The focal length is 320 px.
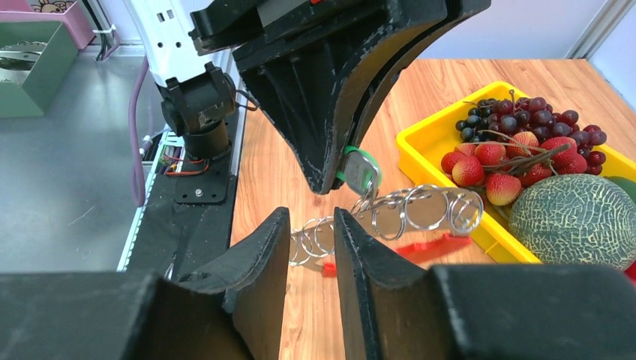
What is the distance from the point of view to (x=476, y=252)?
414 mm

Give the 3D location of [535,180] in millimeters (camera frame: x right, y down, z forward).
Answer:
(277, 3, 401)

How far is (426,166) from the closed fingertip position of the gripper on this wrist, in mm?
310

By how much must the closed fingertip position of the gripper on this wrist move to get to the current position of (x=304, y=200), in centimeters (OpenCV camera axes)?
(-0.8, 1.4, 30.6)

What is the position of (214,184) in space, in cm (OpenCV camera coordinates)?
(-14.2, 0.8, 45.8)

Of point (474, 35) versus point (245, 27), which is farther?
point (474, 35)

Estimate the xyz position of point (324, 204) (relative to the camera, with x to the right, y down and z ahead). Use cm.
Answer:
(1.4, 3.7, 45.3)

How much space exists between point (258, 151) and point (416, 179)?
9.59 inches

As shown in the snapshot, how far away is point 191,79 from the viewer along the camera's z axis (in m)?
0.37

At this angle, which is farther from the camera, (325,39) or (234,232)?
(234,232)

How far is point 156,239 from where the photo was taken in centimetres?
40.9

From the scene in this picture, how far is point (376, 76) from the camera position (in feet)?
0.42

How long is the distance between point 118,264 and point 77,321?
0.43m

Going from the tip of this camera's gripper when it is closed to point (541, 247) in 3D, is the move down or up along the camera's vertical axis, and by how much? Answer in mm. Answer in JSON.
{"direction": "down", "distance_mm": 56}

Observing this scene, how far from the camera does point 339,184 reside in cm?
18.0

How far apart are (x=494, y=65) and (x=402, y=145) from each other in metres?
0.39

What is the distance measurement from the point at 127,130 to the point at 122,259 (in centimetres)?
22.8

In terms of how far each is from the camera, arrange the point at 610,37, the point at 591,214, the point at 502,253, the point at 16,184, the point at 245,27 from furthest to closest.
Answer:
1. the point at 610,37
2. the point at 16,184
3. the point at 502,253
4. the point at 591,214
5. the point at 245,27

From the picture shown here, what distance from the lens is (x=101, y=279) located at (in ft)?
0.11

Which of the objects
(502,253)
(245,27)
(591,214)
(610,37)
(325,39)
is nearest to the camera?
(325,39)

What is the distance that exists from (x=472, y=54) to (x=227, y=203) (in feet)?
2.06

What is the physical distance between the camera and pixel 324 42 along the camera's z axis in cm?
11.2

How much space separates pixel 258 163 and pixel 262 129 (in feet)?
0.24

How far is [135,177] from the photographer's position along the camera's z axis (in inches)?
17.86

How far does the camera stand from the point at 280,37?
0.11 meters

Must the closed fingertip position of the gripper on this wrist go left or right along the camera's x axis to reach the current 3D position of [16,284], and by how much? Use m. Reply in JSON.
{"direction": "left", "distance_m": 0.025}

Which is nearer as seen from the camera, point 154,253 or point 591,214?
point 591,214
